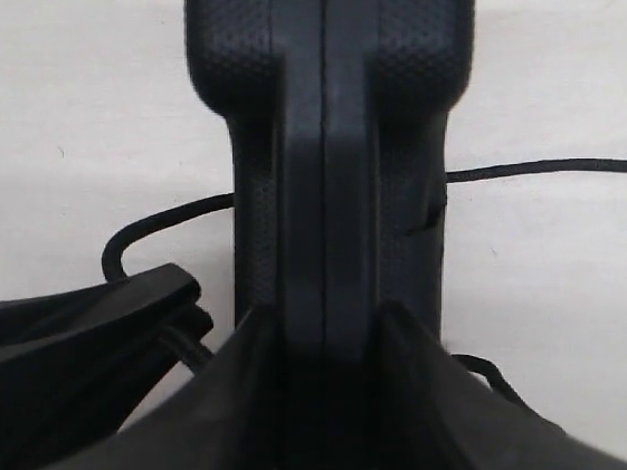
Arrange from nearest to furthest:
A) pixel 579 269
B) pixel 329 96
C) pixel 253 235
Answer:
pixel 329 96
pixel 253 235
pixel 579 269

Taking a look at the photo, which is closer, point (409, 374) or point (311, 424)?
point (409, 374)

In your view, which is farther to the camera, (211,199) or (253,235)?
(211,199)

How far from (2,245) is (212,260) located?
13.0cm

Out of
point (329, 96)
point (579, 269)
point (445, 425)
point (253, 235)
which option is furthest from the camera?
point (579, 269)

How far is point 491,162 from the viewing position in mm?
310

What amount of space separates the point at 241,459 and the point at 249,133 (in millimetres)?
75

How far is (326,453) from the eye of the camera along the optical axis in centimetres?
11.0

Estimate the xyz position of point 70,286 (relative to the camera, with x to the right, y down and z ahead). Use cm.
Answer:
(-14.7, 3.1, 33.5)

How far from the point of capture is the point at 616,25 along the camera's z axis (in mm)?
299

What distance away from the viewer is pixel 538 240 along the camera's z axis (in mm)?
311

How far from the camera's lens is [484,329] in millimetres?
317

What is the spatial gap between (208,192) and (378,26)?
9.09 inches

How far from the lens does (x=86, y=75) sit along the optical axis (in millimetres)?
324

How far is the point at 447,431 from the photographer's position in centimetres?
6.9

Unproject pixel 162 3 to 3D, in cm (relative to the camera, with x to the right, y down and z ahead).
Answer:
(-8.8, -13.5, 31.7)

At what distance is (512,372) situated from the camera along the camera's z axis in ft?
1.04

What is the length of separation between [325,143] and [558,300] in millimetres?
252

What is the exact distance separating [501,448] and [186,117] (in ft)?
0.95

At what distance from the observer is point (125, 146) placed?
12.80 inches

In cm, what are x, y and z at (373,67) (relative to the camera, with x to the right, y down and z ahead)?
(1.2, -3.2, 10.6)

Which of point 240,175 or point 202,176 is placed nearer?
point 240,175
